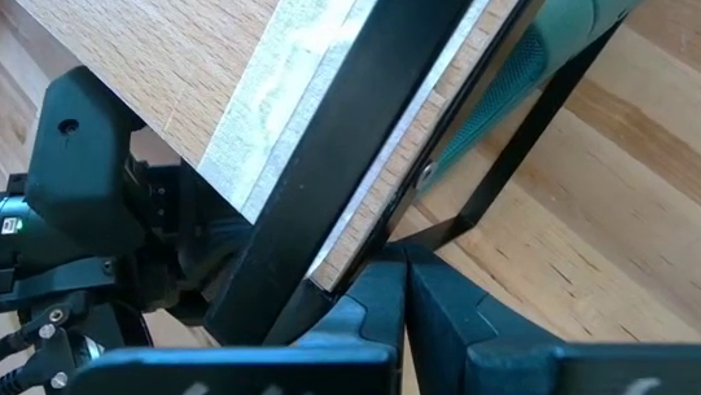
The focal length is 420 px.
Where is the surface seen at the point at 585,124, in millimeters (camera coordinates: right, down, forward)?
(114, -35, 198)

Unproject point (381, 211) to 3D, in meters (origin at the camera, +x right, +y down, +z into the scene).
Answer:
(0.007, 0.003, 0.093)

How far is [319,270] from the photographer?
10.0cm

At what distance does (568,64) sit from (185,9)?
0.172 m

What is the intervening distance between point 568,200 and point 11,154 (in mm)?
511

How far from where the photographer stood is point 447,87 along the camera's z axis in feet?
0.272

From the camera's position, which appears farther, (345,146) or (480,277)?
(480,277)

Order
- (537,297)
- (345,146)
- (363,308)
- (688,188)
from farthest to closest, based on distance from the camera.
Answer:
(537,297) → (688,188) → (345,146) → (363,308)

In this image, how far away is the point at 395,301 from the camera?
0.073 m

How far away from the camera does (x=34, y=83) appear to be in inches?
16.07

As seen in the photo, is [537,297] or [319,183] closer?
[319,183]

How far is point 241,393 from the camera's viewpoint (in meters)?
0.037

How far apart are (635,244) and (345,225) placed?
166mm

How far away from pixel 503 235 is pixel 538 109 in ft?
0.219

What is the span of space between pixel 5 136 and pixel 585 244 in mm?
532

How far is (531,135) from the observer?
208 millimetres

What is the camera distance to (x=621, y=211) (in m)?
0.193

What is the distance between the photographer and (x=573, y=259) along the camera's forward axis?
0.204m

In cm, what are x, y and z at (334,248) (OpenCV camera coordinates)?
(-0.3, 1.2, 9.8)

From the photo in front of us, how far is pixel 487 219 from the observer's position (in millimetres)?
223

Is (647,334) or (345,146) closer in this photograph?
(345,146)

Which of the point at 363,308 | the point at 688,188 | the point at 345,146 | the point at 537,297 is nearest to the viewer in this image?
the point at 363,308

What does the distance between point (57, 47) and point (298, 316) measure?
418 millimetres
